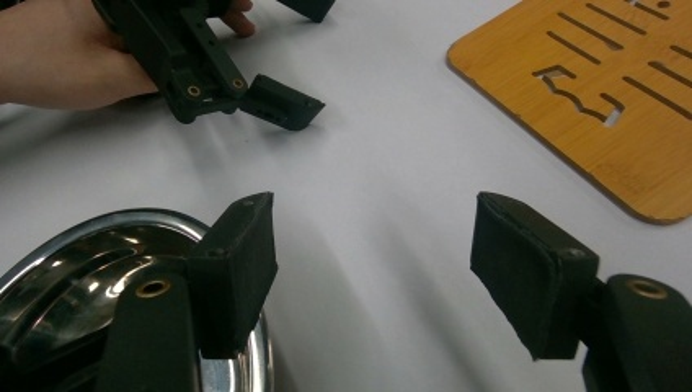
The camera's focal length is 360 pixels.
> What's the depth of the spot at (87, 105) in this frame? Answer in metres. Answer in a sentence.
The spot at (87, 105) sits about 0.214 metres away.
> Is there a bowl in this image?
yes
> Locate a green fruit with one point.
This photo doesn't show any green fruit.
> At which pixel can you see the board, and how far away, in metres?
(594, 98), 0.172 metres
